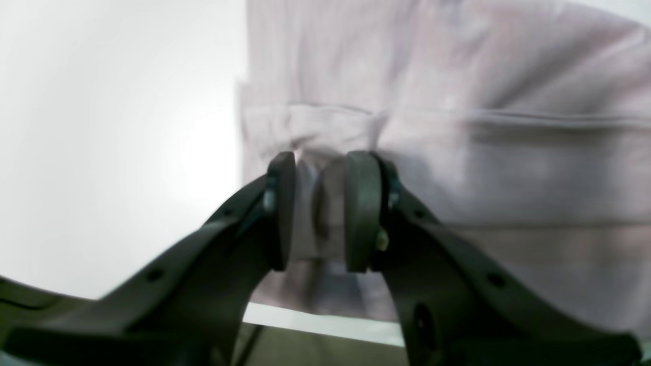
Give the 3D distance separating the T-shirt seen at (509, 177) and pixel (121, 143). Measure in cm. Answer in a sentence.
The segment joining the T-shirt seen at (509, 177) and pixel (121, 143) has a length of 20.8 cm.
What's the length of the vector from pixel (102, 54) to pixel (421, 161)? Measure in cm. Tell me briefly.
The 3D distance between pixel (102, 54) and pixel (421, 161) comes to 18.1 cm.
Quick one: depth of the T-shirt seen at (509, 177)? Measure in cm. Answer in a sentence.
The image puts the T-shirt seen at (509, 177) at a depth of 13.3 cm.
